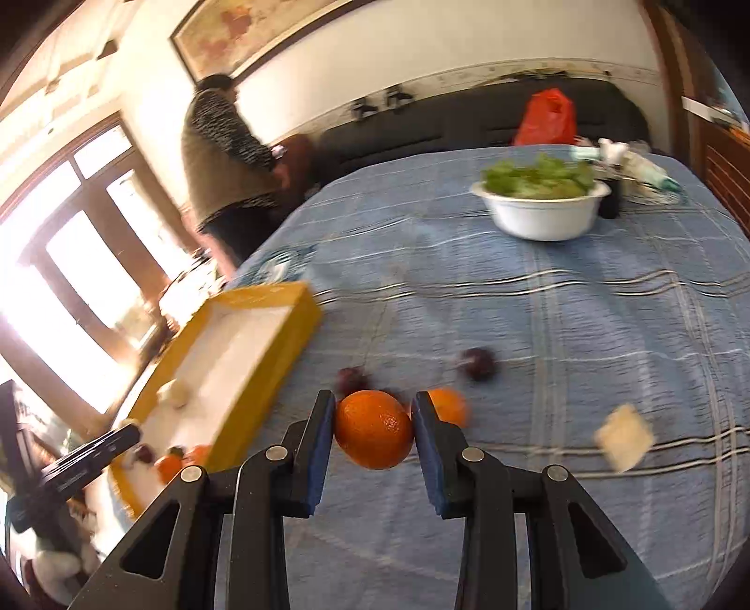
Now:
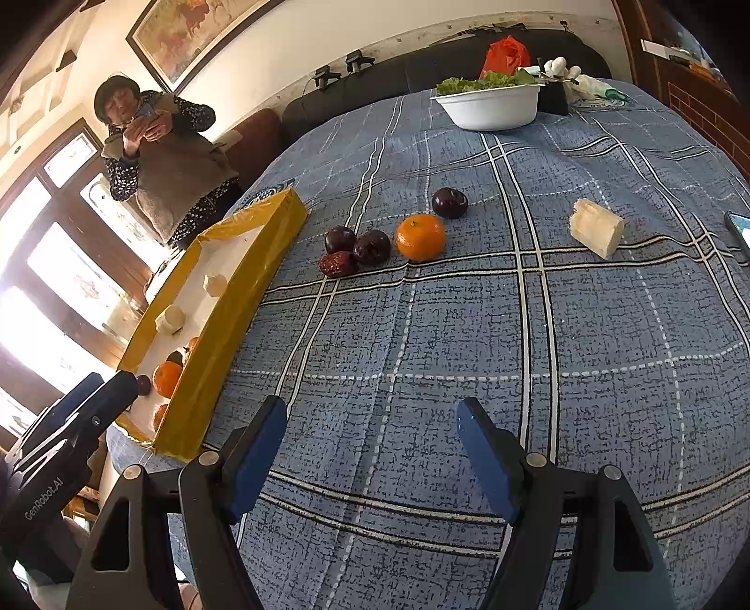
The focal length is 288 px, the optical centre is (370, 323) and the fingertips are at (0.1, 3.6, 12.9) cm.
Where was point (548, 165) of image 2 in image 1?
[594, 316]
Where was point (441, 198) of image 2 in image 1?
[467, 362]
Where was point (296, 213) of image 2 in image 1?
[310, 313]
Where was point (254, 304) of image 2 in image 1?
[258, 423]
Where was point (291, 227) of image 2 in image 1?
[302, 334]
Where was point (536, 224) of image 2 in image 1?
[564, 411]
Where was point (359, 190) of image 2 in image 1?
[377, 297]
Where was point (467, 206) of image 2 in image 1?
[496, 370]
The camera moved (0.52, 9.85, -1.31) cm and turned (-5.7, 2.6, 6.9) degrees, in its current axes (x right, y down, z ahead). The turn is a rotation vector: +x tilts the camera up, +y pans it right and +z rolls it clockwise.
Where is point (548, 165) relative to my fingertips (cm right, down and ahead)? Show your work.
Match in image 1: (594, 316)
Lens distortion: too large to triangulate
Estimated depth ≈ 19.4 cm
Right of the camera ≈ 16.0 cm
Down from the camera ≈ -14.2 cm
From the fingertips = (right, down, depth) - fingertips = (16.0, -14.2, 19.4) - (0.1, 3.6, 12.9) = (15.9, -17.8, 6.5) cm
Between the fingers? no
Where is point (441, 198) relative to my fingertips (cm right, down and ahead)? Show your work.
Match in image 1: (467, 362)
Lens distortion: too large to triangulate
Estimated depth ≈ 20.5 cm
Right of the camera ≈ 5.5 cm
Down from the camera ≈ -9.8 cm
From the fingertips = (right, down, depth) - fingertips = (5.5, -9.8, 20.5) - (0.1, 3.6, 12.9) = (5.4, -13.4, 7.6) cm
Between the fingers? no
